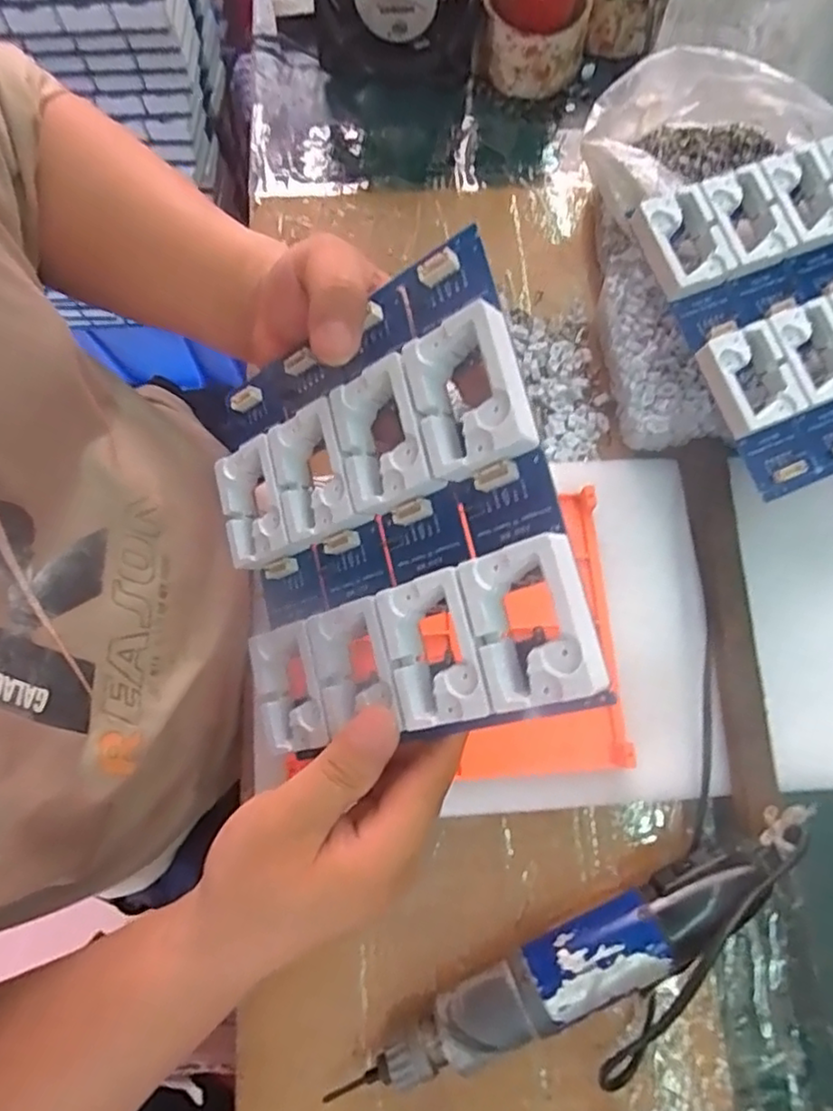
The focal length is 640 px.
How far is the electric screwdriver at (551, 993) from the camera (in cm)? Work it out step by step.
Edge pixels: (328, 1101), (783, 864)
Real span across the view: about 26.6 cm
Span in pixels = sqrt((783 - 328)^2 + (1101 - 864)^2) = 513 px
Distance from the camera = focal length * real span / span in pixels = 640 * 26.6 / 513 = 33.2 cm
